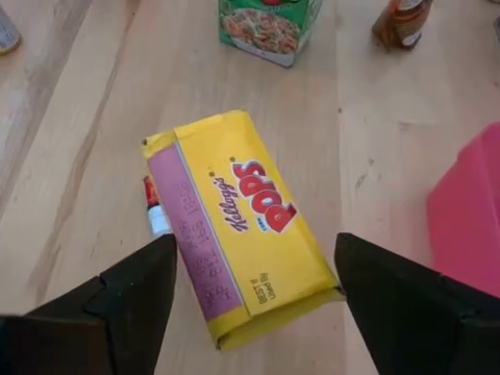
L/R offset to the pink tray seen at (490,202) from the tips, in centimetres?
It comes to 12.1 centimetres right.
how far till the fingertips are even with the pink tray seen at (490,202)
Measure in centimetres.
5.6 centimetres more.
